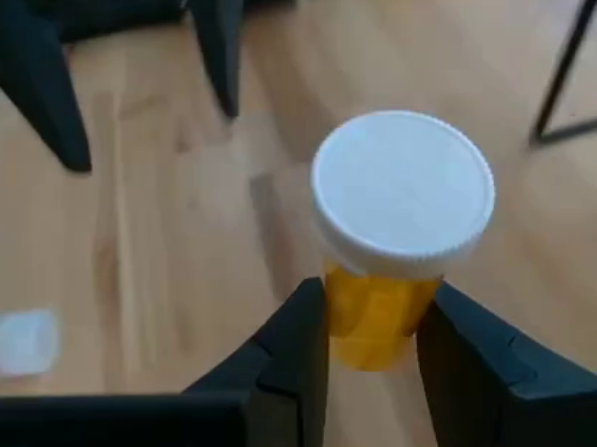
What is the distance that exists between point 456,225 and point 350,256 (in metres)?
0.015

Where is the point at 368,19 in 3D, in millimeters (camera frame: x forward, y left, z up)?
(434, -66, 191)

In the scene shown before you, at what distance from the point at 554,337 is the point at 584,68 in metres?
0.243

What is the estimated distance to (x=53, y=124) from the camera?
0.558 feet

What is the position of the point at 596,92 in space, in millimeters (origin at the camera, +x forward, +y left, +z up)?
(347, -231, 102)

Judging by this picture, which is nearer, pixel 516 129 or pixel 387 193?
pixel 387 193

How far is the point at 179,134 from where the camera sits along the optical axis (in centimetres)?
36.7

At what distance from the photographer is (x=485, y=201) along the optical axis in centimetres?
6.6

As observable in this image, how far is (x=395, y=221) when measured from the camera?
2.56 inches

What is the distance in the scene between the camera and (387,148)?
0.232 feet

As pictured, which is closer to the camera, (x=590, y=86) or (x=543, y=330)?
(x=543, y=330)

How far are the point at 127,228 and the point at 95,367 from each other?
9.3 centimetres

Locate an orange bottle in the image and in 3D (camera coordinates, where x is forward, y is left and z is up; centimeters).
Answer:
(391, 250), at (6.3, -1.3, -0.4)

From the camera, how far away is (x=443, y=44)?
402 millimetres

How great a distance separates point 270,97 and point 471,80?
0.162m

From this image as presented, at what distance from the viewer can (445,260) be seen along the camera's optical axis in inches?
2.54

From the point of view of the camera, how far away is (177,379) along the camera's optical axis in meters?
0.253

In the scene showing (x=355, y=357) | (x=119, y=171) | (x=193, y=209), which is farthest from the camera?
(x=119, y=171)
